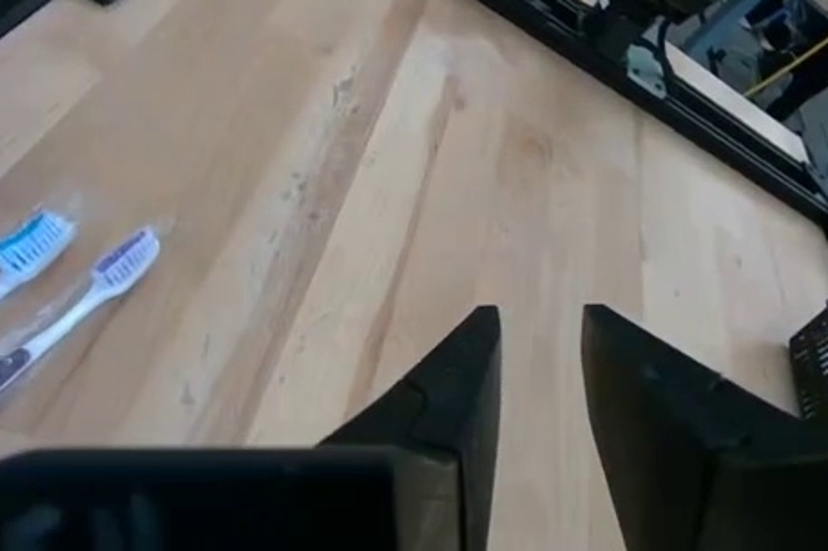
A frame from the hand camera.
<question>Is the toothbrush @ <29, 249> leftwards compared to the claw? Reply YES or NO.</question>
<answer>YES</answer>
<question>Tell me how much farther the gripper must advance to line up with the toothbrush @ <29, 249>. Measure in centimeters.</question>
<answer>around 11.8 cm</answer>
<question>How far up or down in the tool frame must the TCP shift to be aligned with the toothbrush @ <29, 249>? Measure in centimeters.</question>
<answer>3.4 cm down</answer>
